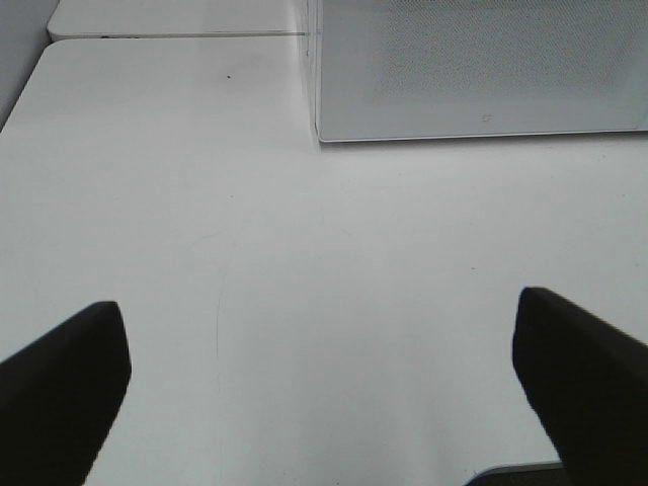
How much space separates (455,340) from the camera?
0.404 metres

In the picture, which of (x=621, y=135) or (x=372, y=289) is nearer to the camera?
(x=372, y=289)

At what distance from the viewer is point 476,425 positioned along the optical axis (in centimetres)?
36.0

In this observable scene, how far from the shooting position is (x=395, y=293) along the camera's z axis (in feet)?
1.419

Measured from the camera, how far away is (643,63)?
1.646ft

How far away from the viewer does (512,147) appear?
1.839 feet

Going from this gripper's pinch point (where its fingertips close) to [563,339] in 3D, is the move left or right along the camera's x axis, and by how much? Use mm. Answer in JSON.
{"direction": "right", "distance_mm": 48}

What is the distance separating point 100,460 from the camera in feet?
1.117

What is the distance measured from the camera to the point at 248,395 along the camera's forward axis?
37.1cm

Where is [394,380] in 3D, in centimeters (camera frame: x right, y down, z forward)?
(5.5, 12.1, 38.1)

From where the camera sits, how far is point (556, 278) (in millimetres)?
444

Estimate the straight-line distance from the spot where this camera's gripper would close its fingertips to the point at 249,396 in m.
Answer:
0.274

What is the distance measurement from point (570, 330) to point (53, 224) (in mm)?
486

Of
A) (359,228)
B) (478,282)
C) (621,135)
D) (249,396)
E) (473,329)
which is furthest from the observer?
(621,135)

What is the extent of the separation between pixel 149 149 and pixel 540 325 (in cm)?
51.0

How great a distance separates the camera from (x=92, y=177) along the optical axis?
1.705ft

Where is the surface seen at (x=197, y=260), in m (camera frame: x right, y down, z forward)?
(-0.112, 0.036, 0.452)

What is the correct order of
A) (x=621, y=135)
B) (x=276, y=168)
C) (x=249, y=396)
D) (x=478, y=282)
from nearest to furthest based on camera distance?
1. (x=249, y=396)
2. (x=478, y=282)
3. (x=276, y=168)
4. (x=621, y=135)

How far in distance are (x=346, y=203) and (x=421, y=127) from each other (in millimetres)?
122

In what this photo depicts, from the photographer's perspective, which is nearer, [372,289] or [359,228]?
[372,289]

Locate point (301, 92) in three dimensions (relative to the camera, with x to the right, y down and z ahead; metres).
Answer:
(-0.026, -0.160, 0.624)

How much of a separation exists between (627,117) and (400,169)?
0.847ft

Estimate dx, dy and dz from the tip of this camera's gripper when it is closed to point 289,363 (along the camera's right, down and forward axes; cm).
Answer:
(-2.6, 7.9, 26.7)

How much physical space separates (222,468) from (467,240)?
28.4 cm

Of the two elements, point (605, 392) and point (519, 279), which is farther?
point (519, 279)

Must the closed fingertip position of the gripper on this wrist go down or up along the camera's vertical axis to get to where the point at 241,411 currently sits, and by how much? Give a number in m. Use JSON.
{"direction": "down", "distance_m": 0.106}
